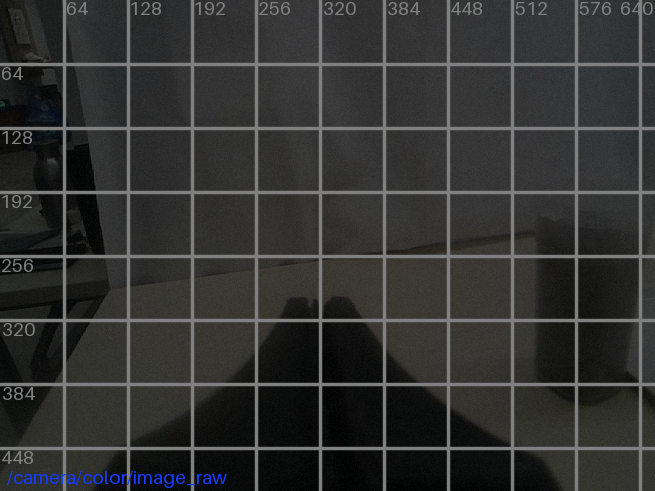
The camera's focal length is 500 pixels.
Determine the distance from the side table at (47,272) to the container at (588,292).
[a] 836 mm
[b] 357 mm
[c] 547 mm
a
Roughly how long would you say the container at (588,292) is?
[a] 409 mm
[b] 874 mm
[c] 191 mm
c
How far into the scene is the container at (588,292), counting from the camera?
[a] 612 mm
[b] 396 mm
b
